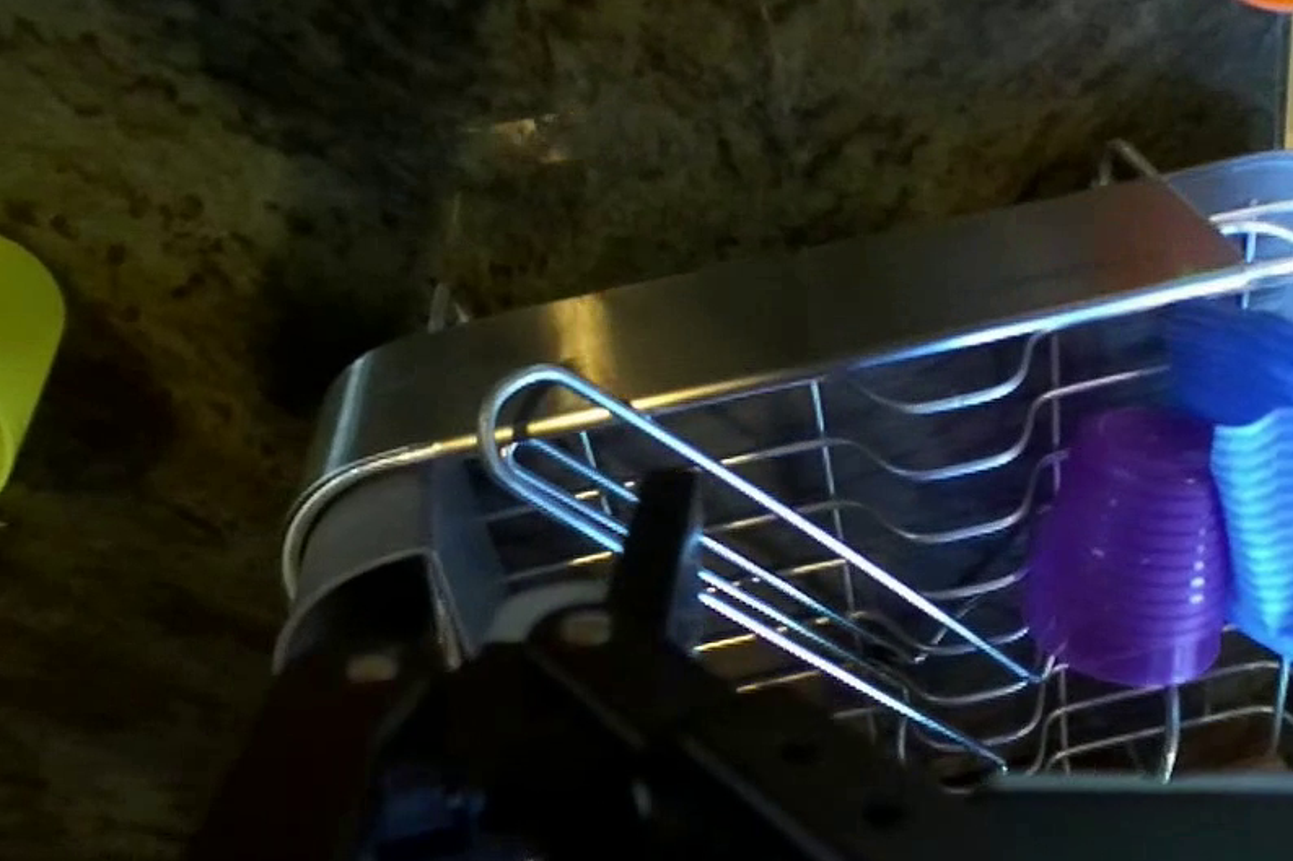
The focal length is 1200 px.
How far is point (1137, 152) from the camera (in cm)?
42.3
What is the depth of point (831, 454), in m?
0.457
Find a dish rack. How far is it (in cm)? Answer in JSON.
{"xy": [784, 308], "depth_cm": 36.7}
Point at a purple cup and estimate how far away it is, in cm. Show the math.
Position in the image: (1132, 552)
Opposite edges: (1121, 685), (1133, 407)
Span in the image = sqrt((1133 - 1121)^2 + (685 - 407)^2) = 278 px
True span ≈ 10.1 cm
Depth = focal length * true span / span in the image = 1200 * 10.1 / 278 = 43.6 cm
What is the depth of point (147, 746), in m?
0.543
